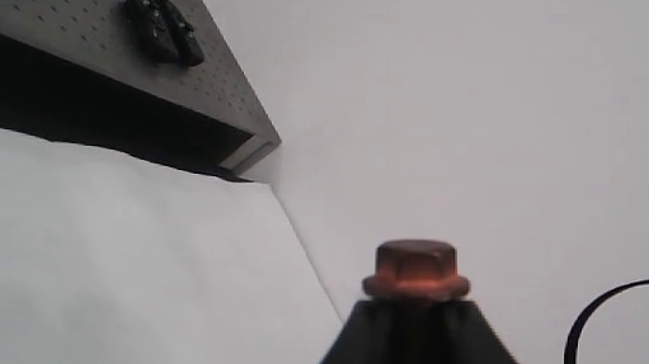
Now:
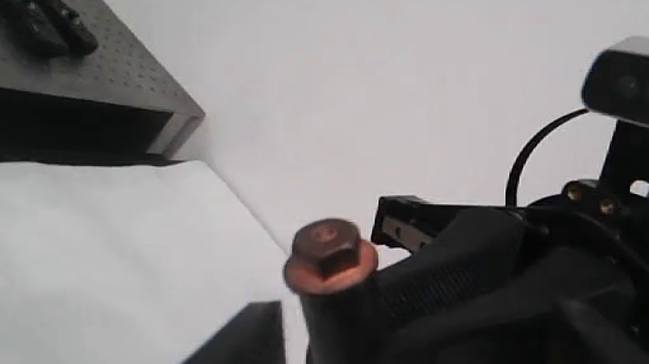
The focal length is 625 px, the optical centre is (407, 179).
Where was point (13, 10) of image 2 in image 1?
[138, 14]
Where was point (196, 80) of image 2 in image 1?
[280, 109]
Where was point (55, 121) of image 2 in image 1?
[150, 120]
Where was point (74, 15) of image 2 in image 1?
[189, 29]
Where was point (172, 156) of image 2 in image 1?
[240, 174]
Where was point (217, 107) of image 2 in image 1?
[293, 138]
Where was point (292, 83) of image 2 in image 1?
[369, 129]
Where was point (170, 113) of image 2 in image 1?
[251, 134]
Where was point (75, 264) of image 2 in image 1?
[140, 256]
